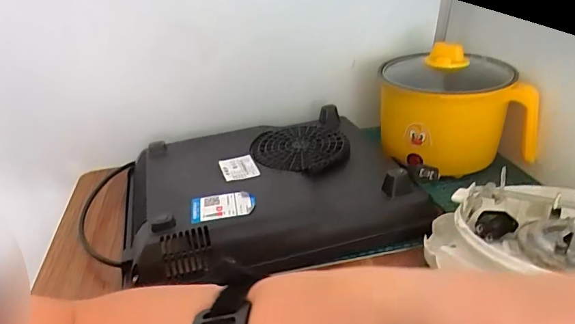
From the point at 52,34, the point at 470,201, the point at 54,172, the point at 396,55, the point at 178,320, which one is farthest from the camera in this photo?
the point at 54,172

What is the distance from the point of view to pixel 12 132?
0.895 meters

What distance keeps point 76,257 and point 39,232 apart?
0.624 m

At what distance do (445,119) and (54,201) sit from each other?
0.865 m

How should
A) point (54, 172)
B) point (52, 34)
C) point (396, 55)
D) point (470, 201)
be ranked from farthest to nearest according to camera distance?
point (54, 172), point (52, 34), point (396, 55), point (470, 201)

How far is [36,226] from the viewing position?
3.406 ft

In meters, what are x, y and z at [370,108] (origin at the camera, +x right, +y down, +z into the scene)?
(0.149, -0.097, 0.803)

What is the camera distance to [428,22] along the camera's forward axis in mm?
678

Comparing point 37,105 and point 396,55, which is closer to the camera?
point 396,55

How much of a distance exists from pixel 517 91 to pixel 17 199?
1.003m

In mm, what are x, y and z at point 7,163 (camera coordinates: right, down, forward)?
(-593, 4, 946)

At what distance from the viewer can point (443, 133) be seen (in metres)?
0.556

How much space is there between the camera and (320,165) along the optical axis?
53.6 centimetres

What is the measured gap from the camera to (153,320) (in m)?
0.259

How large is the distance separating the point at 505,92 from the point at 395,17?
0.169 meters

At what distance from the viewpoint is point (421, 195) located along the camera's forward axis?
19.02 inches

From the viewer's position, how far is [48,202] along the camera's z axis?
100.8 cm

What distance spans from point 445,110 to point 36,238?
0.978 meters

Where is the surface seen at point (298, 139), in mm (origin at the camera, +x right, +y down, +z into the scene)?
(15, -30, 591)

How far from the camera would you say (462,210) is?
0.425m

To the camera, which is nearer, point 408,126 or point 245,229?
point 245,229

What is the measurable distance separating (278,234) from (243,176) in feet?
0.316

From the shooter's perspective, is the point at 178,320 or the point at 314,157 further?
the point at 314,157
